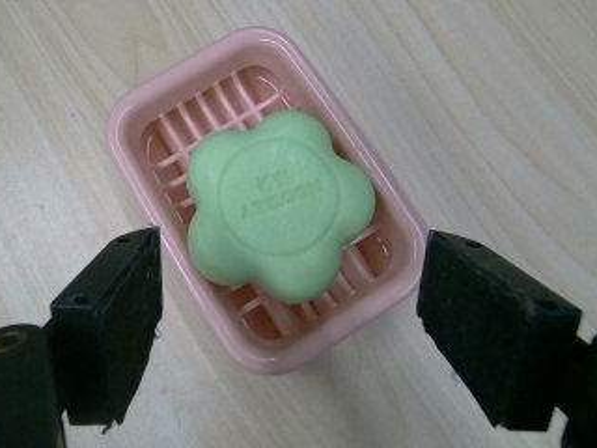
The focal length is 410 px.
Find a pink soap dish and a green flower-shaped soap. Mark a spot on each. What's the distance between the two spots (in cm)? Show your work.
Pink soap dish: at (247, 79), depth: about 16.6 cm
Green flower-shaped soap: at (282, 198), depth: about 12.8 cm
Gap in the image plane: about 5.3 cm
Depth gap = 16.6 - 12.8 = 3.8 cm
Distance = sqrt(gap in the image plane^2 + depth gap^2) = sqrt(5.3^2 + 3.8^2) = 6.5 cm
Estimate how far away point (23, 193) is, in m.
0.19
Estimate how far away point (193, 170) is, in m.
0.14
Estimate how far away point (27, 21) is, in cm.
20.3
